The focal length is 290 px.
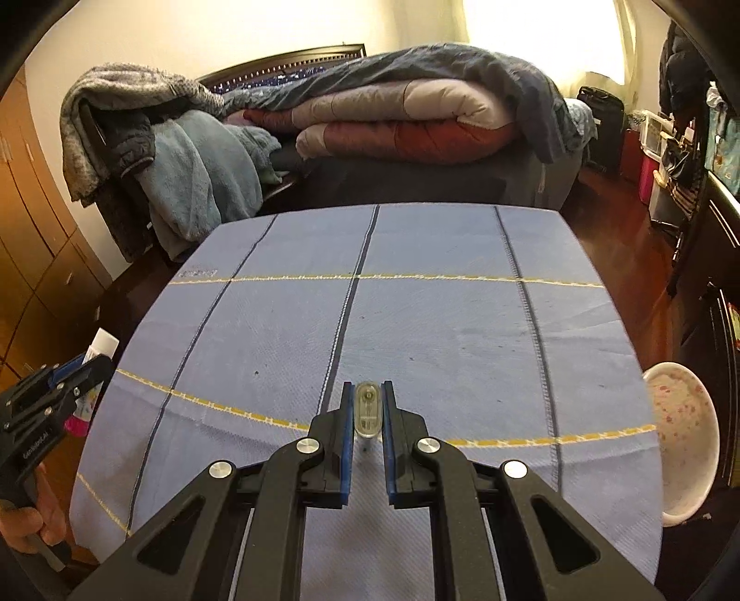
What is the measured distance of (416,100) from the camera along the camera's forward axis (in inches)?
14.96

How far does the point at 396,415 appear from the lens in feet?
0.306

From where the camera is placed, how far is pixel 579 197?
4.170 ft

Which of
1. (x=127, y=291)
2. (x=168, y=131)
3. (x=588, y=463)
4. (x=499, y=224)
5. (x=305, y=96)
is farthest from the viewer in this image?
(x=127, y=291)

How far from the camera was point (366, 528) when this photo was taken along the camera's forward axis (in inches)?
5.39

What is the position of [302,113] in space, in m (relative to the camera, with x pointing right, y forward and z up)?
(-0.170, 0.600, 0.545)

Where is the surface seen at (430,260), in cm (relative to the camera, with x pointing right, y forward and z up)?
(6.7, 28.6, 6.0)

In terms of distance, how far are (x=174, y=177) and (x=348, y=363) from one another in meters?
0.579

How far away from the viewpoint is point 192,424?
200 mm

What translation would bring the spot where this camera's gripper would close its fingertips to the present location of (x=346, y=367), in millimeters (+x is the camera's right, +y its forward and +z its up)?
(-16, 88, -2)

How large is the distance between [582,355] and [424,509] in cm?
17.1

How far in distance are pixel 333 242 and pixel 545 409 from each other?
11.30 inches

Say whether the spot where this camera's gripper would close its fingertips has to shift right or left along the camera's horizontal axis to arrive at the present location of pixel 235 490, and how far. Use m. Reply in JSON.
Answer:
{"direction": "left", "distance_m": 0.036}

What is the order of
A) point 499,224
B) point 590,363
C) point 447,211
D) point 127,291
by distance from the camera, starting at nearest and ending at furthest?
point 590,363
point 499,224
point 447,211
point 127,291

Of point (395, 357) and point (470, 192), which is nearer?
point (395, 357)

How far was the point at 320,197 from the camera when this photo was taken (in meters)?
0.741

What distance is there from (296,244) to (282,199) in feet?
1.512

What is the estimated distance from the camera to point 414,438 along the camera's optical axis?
82 mm

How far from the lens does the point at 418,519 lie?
0.136m

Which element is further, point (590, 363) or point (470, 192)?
point (470, 192)

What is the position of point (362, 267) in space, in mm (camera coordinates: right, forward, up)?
(-4, 295, 53)

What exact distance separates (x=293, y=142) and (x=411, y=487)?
2.823 feet

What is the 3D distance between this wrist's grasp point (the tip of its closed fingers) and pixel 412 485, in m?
0.066

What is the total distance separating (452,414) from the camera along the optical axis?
0.177 meters

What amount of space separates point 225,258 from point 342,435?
0.365 m

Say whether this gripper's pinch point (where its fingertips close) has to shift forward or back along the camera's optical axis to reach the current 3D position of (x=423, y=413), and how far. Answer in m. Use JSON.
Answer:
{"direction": "forward", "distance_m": 0.053}

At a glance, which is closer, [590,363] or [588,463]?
[588,463]
